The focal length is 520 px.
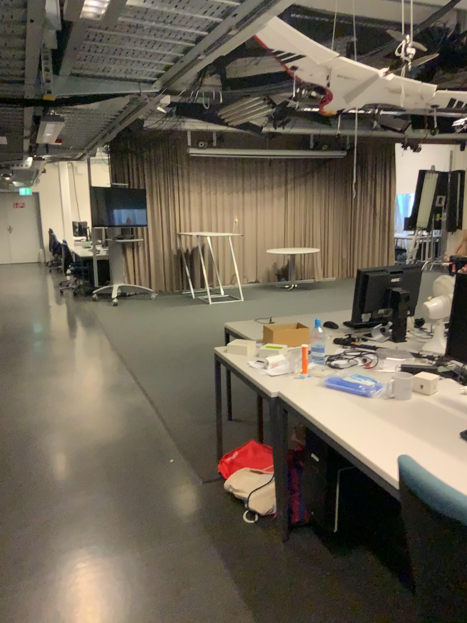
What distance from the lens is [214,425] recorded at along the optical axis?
346cm

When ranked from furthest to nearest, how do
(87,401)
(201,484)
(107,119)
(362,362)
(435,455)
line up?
(87,401), (107,119), (201,484), (362,362), (435,455)

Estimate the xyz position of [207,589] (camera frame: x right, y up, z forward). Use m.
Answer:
(-0.11, -1.17, 2.14)

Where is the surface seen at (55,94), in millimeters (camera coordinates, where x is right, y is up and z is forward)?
(-878, 1043, 2582)

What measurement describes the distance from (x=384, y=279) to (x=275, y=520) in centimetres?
151

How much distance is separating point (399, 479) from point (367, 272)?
2060mm

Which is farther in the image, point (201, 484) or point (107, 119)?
point (107, 119)

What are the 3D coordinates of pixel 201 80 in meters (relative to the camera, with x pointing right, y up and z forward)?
(-0.15, 1.07, 2.48)

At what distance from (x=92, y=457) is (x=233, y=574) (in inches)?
53.4

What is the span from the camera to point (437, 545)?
45.7 inches

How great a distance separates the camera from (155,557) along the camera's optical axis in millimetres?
2326

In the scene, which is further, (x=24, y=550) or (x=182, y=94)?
(x=182, y=94)

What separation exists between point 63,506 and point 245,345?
1288 mm

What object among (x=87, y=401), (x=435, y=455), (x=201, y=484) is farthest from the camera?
(x=87, y=401)

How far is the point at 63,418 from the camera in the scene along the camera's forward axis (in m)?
3.84

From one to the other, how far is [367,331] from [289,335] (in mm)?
466

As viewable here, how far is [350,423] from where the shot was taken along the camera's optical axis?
1.97 m

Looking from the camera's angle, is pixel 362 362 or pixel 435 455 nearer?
pixel 435 455

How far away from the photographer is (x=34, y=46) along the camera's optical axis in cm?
183

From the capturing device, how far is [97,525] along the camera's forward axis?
255 cm

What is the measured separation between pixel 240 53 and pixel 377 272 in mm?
1512

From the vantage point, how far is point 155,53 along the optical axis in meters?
2.09

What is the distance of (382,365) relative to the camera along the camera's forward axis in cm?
261
